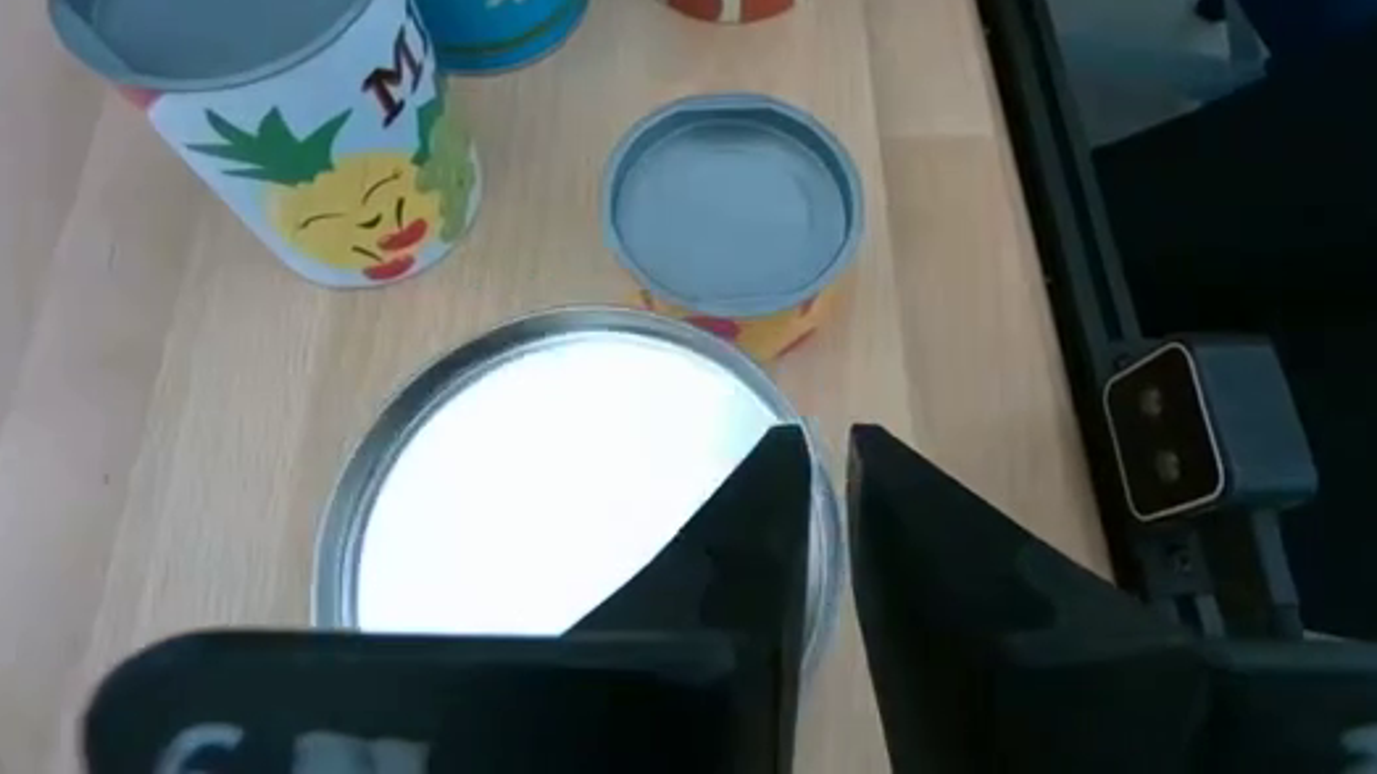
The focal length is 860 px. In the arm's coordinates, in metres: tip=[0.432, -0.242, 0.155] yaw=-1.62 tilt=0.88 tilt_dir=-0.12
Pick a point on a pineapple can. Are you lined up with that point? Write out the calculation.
Pineapple can: at (235, 9)
Going straight down, the gripper lands at: (734, 643)
Gap right in the picture ≈ -0.111 m
Gap up in the picture ≈ 0.101 m
Picture right, in the arm's axes = (cos(yaw), sin(yaw)) = (cos(-1.62), sin(-1.62)) = (-0.049, -0.999)
Picture up, in the arm's axes = (-sin(yaw), cos(yaw)) = (0.999, -0.049)
Move = gap right * picture right + gap up * picture up = -0.111 * (-0.049, -0.999) + 0.101 * (0.999, -0.049) = (0.106, 0.106) m
Goal = tip + move = (0.432, -0.242) + (0.106, 0.106) = (0.538, -0.136) m
Distance to move = sqrt(0.106^2 + 0.106^2) = 0.150 m
Lined up (within 0.02 m)? 0.150 >= 0.02, so no
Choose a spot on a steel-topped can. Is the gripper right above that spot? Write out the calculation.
Steel-topped can: at (730, 198)
Going straight down, the gripper lands at: (734, 643)
Gap right in the picture ≈ -0.007 m
Gap up in the picture ≈ 0.095 m
Picture right, in the arm's axes = (cos(yaw), sin(yaw)) = (cos(-1.62), sin(-1.62)) = (-0.049, -0.999)
Picture up, in the arm's axes = (-sin(yaw), cos(yaw)) = (0.999, -0.049)
Move = gap right * picture right + gap up * picture up = -0.007 * (-0.049, -0.999) + 0.095 * (0.999, -0.049) = (0.095, 0.002) m
Goal = tip + move = (0.432, -0.242) + (0.095, 0.002) = (0.527, -0.240) m
Distance to move = sqrt(0.095^2 + 0.002^2) = 0.095 m
Lined up (within 0.02 m)? 0.095 >= 0.02, so no
